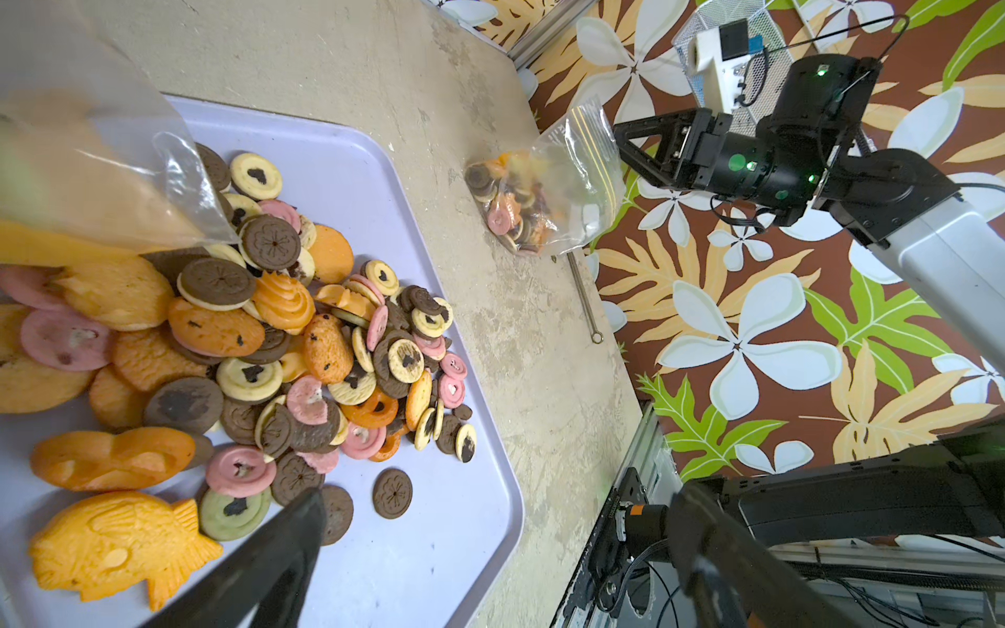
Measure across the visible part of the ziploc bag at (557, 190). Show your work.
Actual span: about 13.4 cm
Edges: (532, 145), (586, 242)
Apparent span = sqrt((586 - 532)^2 + (242 - 145)^2) = 111 px
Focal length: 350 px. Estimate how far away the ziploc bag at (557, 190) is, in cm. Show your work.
Depth = focal length * actual span / apparent span = 350 * 13.4 / 111 = 42.3 cm
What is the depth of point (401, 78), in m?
0.407
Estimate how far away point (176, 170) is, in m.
0.124
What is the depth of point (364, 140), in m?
0.319
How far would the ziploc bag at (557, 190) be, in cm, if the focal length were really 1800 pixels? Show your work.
Depth = focal length * actual span / apparent span = 1800 * 13.4 / 111 = 217.3 cm
